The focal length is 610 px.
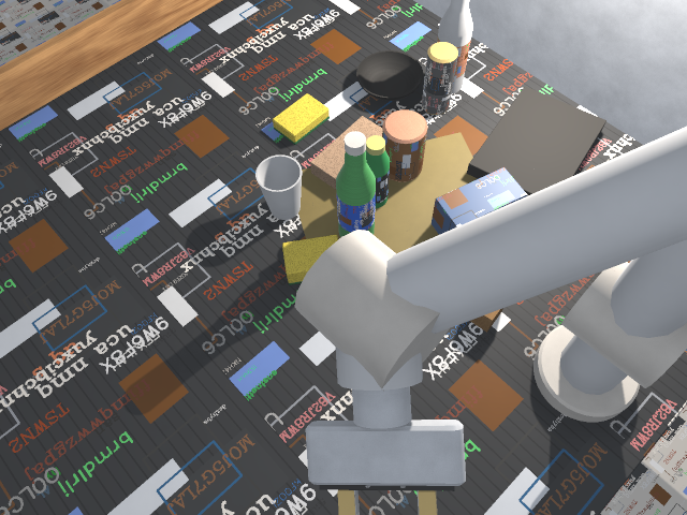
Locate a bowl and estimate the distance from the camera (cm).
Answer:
[390, 75], 121.4 cm

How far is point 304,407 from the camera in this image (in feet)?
2.906

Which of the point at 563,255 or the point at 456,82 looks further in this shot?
the point at 456,82

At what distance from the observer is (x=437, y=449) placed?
0.577m

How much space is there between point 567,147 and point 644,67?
0.256 meters

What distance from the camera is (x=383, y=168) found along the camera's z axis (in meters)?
0.971

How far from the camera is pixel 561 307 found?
0.955 meters

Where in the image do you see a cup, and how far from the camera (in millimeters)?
(280,178), 1039 millimeters

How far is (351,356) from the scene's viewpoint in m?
0.566

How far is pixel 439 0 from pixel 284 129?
1.988 ft

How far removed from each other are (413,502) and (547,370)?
263mm

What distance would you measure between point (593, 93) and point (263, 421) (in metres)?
0.957

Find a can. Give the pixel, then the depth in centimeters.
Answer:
(405, 144), 99.3 centimeters

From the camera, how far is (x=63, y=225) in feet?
3.470

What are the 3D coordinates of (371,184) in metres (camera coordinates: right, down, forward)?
(0.042, -0.109, 0.902)

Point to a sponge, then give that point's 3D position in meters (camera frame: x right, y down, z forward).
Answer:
(301, 118), at (-0.079, -0.258, 1.132)

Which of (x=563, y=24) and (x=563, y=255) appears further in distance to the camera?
(x=563, y=24)

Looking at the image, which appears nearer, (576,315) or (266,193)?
(576,315)

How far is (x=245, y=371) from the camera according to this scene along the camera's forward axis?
915mm

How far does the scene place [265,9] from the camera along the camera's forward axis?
1.332 m

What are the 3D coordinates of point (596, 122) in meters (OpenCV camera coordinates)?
(0.457, -0.244, 1.105)
